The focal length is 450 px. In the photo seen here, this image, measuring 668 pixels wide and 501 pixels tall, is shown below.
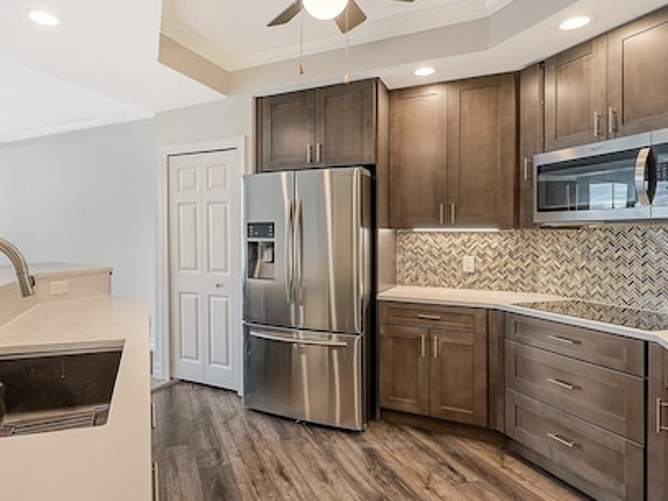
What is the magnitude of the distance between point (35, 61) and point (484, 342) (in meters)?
3.34

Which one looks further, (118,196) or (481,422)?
(118,196)

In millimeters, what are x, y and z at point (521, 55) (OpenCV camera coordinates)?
(1094, -1170, 2797)

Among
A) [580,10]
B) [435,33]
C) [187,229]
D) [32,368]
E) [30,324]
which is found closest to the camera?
[32,368]

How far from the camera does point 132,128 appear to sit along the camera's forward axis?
4.35m

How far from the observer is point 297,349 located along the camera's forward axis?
307 centimetres

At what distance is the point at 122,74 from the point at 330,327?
88.9 inches

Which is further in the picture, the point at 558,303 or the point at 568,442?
the point at 558,303

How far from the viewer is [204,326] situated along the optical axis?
3710 millimetres

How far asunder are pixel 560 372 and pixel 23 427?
248 centimetres

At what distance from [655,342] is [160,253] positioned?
11.1ft

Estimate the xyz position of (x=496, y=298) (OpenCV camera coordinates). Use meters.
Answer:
(1.03, 0.31, 3.08)

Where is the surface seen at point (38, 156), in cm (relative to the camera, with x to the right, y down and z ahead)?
(-351, -111, 487)

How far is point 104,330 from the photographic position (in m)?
1.68

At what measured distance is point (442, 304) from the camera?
3.00 metres

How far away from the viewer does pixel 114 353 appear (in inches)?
60.7

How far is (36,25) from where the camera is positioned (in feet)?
6.96

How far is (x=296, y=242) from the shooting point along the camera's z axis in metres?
3.03

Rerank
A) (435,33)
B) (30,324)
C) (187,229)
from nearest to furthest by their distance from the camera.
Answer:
(30,324) → (435,33) → (187,229)

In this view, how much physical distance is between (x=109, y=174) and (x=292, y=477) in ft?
11.8

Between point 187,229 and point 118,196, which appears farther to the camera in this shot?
point 118,196

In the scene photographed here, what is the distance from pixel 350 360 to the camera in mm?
3006

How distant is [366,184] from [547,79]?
1226 millimetres
